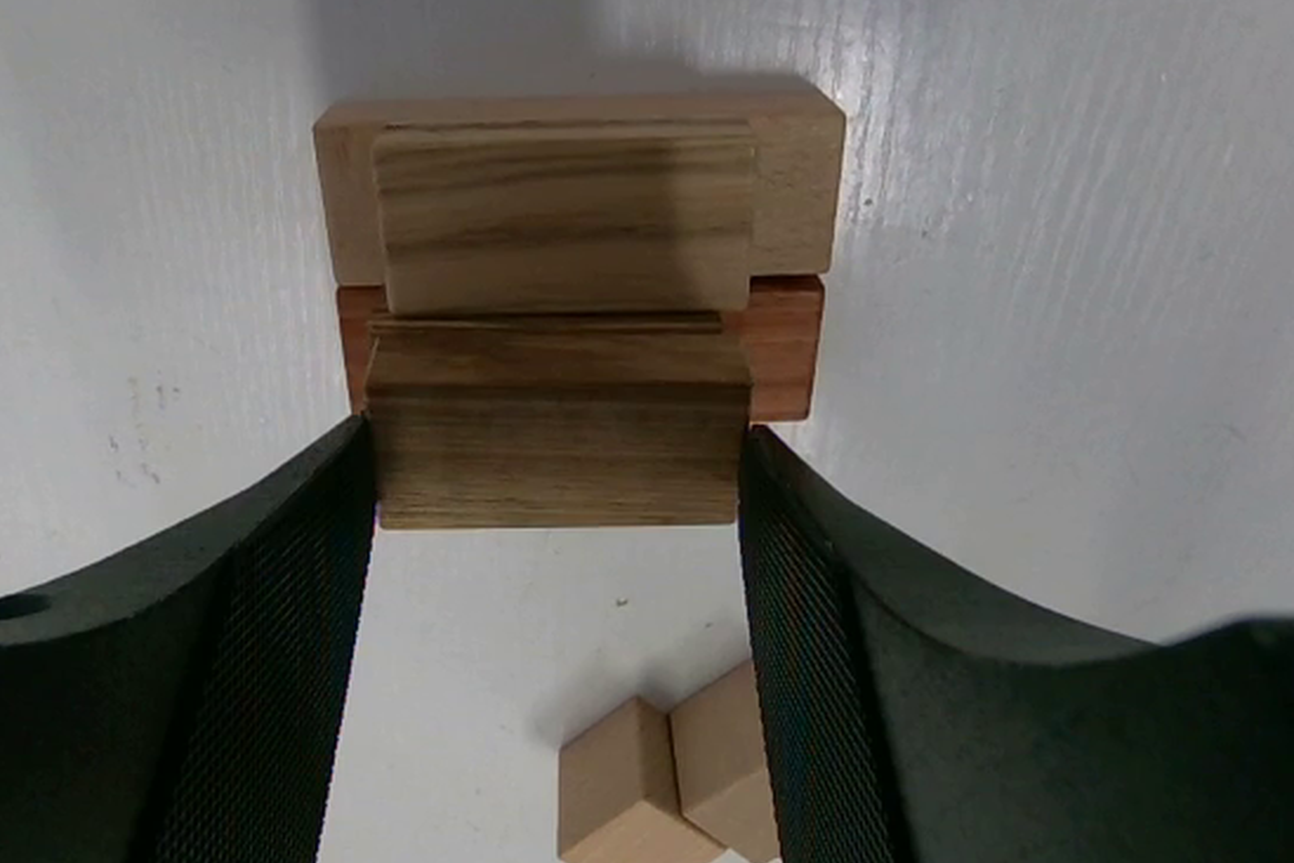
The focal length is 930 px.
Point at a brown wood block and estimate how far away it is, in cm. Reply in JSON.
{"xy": [623, 828], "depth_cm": 21.3}
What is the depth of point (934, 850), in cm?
6.5
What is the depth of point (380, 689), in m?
0.230
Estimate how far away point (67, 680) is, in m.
0.060
